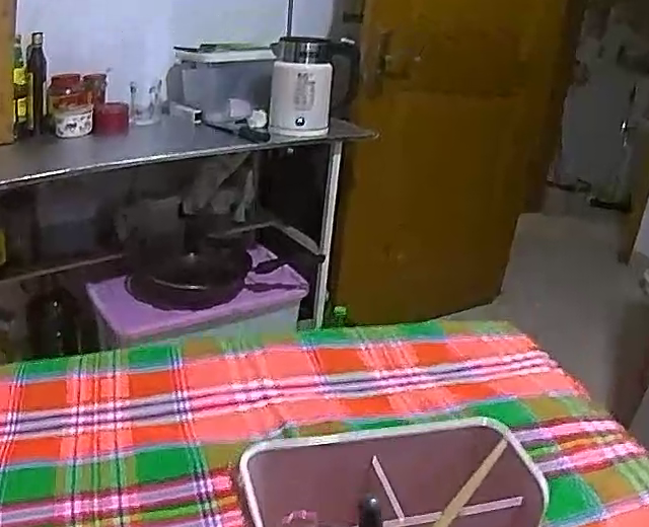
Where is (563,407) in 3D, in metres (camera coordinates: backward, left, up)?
(-0.568, -0.234, -0.135)

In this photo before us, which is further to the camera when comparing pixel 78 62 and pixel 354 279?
pixel 354 279

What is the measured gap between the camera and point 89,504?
40.8cm

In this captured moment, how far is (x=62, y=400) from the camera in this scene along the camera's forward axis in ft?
1.775

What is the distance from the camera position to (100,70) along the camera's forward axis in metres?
1.549

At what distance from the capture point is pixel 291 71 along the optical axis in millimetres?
1411

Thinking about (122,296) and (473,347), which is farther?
(122,296)

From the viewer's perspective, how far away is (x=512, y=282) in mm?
2583

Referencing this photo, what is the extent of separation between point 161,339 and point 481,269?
1.282m

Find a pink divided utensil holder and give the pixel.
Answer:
[398, 520]

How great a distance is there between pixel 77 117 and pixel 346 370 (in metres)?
1.121

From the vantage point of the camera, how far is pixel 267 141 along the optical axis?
55.13 inches

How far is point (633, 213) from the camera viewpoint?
3025 mm

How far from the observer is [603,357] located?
2.106 meters

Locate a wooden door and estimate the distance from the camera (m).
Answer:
(443, 44), 1.724 m

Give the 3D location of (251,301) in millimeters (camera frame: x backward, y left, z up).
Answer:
(-1544, 179, -92)

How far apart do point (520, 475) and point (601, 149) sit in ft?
13.085

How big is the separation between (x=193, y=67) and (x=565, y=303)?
174.6cm

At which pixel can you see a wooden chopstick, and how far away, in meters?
[449,514], 0.272 meters

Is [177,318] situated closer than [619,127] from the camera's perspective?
Yes
